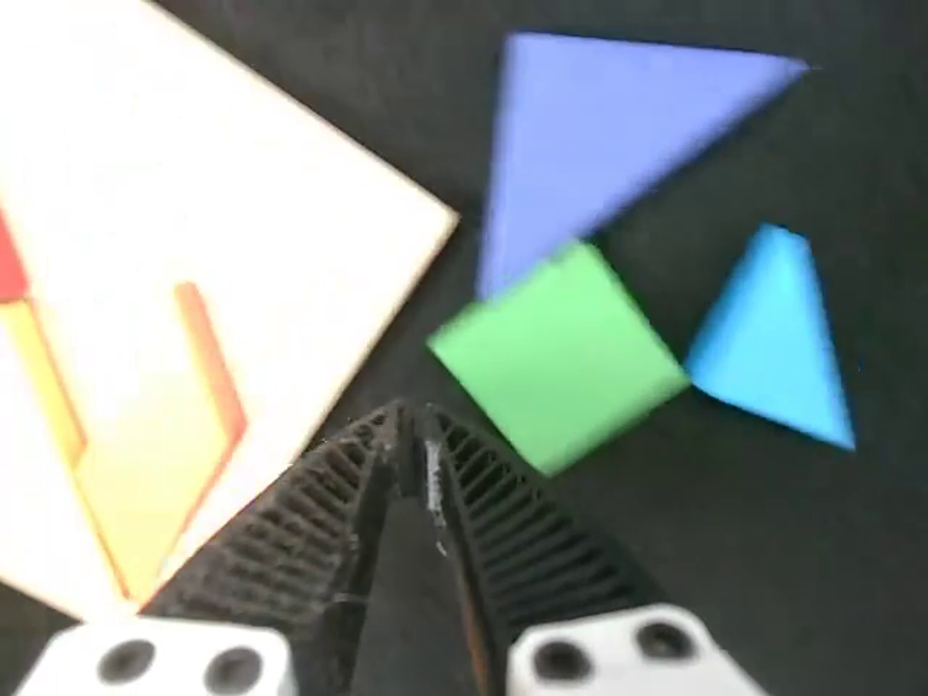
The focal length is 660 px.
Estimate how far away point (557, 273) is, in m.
0.129
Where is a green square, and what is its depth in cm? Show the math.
Position in the image: (557, 354)
Edges: (485, 412), (636, 304)
Apparent size = √((636 - 485)² + (412 - 304)²) = 186 px
True size ≈ 3.8 cm
Depth = focal length · true size / apparent size = 660 · 3.8 / 186 = 13.5 cm
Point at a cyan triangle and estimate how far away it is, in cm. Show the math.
Position in the image: (777, 340)
Edges: (764, 417), (818, 281)
Apparent size = √((818 - 764)² + (417 - 281)²) = 146 px
True size ≈ 3.0 cm
Depth = focal length · true size / apparent size = 660 · 3.0 / 146 = 13.6 cm
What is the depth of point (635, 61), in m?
0.116
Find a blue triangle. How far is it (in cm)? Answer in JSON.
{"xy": [608, 123], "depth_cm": 11.9}
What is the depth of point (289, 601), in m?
0.083
